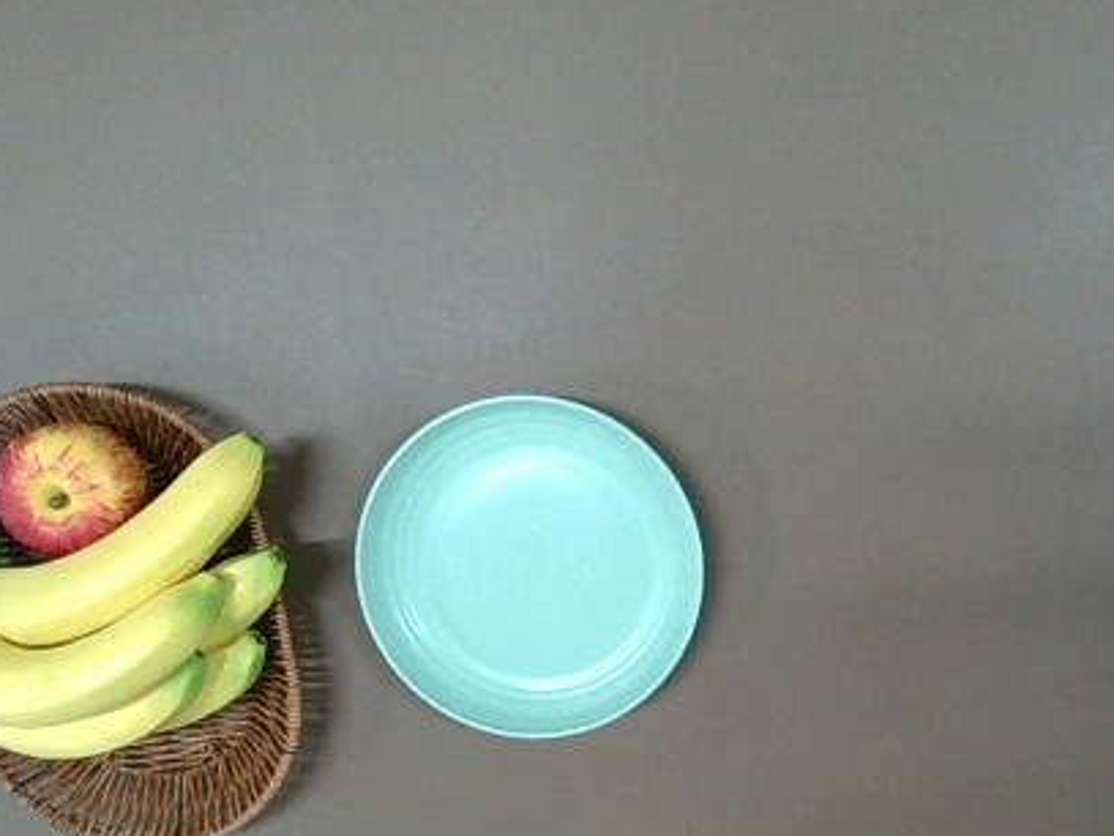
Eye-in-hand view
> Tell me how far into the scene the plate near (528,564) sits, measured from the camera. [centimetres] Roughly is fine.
62
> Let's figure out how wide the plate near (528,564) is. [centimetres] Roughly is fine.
20
